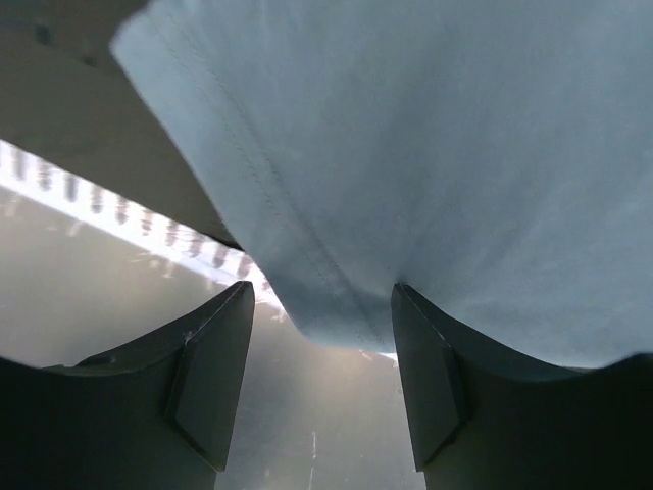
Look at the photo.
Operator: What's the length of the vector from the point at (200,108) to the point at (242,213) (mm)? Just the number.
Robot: 39
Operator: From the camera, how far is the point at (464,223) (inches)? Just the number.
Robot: 5.6
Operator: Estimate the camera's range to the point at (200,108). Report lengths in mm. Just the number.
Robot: 135
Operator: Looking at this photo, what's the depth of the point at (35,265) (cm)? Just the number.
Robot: 19.4
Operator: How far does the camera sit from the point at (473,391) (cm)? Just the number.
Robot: 6.7
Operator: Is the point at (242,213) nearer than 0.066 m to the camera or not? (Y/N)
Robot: N
